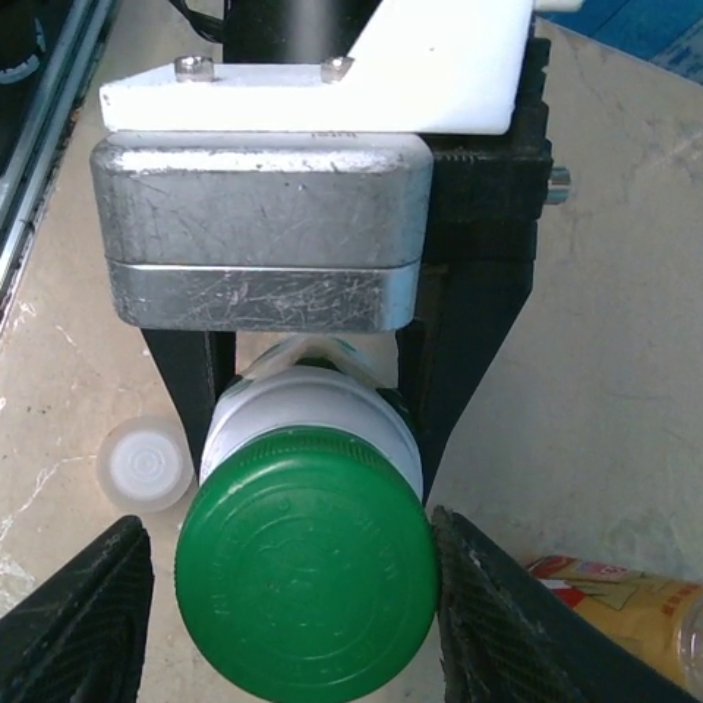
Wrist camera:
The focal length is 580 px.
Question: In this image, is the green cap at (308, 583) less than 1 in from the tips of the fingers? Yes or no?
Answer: Yes

